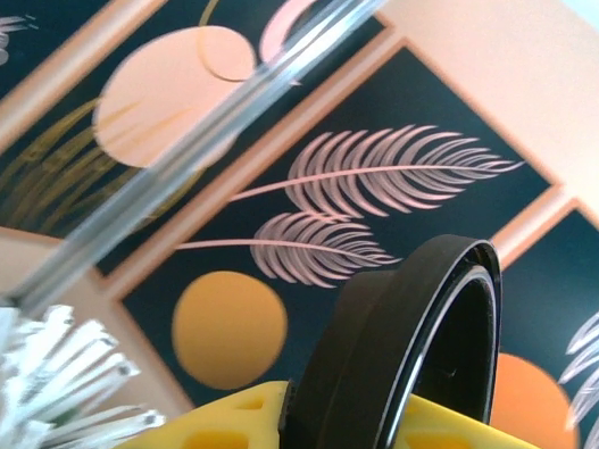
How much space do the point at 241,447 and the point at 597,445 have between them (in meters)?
0.658

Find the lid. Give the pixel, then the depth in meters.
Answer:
(414,352), 0.067 meters

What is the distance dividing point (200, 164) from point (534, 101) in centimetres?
51.6

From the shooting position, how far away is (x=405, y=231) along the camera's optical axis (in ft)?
2.132

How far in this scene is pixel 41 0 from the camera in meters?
0.427

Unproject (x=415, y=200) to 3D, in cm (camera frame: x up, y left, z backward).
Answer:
(3.5, -17.1, -65.4)

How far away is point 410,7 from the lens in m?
0.703

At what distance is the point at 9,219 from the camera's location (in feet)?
2.005

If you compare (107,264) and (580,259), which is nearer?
(580,259)

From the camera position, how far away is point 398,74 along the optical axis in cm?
69.1

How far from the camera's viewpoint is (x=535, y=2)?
659 mm

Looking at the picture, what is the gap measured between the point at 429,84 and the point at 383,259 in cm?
27.4

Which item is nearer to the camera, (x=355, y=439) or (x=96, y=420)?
(x=355, y=439)

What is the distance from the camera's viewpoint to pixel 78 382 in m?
0.409

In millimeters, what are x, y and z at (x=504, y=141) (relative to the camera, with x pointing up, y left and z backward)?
(120, -295, -637)

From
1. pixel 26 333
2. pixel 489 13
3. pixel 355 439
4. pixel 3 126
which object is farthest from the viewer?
pixel 489 13

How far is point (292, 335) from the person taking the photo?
66.3cm

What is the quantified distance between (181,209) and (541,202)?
0.543 metres
